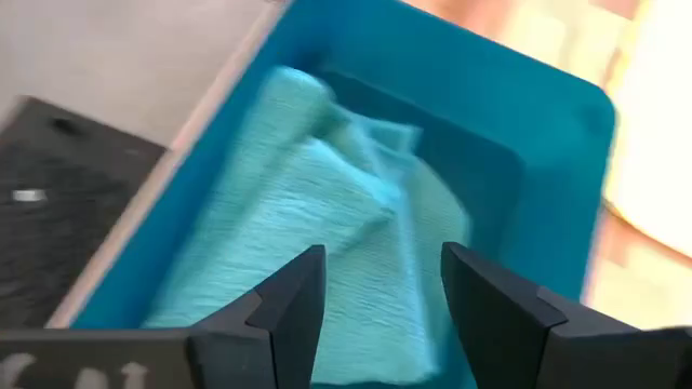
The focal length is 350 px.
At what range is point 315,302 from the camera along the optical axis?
0.087 m

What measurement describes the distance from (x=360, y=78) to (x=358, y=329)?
163mm

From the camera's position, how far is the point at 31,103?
1.600ft

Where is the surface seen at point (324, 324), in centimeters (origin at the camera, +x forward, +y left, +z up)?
(17.2, 1.2, -6.2)

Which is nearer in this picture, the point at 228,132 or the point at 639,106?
the point at 228,132

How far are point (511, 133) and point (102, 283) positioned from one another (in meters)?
0.235

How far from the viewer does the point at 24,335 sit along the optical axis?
0.035 m

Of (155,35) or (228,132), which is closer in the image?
(228,132)

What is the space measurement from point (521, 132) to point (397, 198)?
104 mm

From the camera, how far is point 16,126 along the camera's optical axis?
0.476m

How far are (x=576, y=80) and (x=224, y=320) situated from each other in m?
0.202

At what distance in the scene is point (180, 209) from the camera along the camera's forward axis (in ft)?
0.530

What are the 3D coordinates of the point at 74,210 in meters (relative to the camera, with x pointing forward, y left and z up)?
(0.453, 0.360, -0.015)

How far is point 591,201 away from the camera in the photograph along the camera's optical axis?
170 mm

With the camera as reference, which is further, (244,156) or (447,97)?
(447,97)

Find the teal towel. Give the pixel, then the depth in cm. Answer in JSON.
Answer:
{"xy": [325, 228], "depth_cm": 16.5}

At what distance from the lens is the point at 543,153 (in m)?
0.223

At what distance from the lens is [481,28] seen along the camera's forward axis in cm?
26.9
